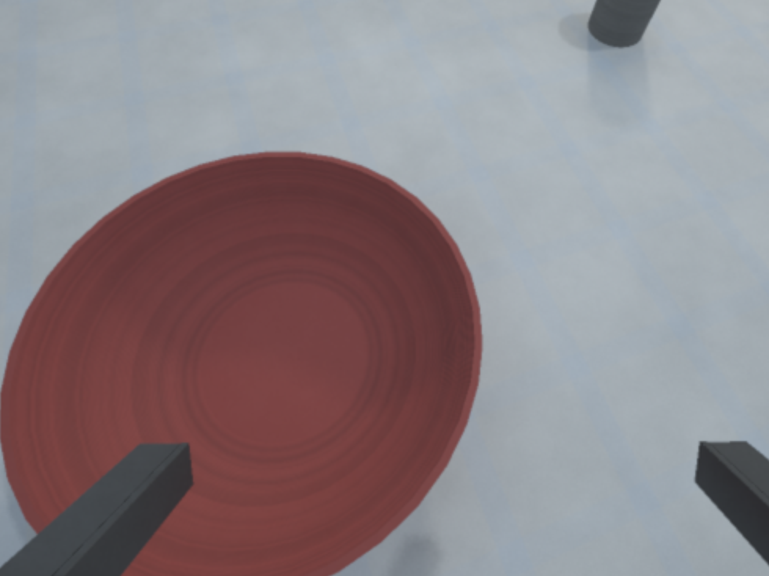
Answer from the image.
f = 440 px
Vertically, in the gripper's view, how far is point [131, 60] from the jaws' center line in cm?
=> up by 13.8 centimeters
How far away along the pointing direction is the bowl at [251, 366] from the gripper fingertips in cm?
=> approx. 10.2 centimeters
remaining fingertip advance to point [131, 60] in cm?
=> approx. 22.2 centimeters
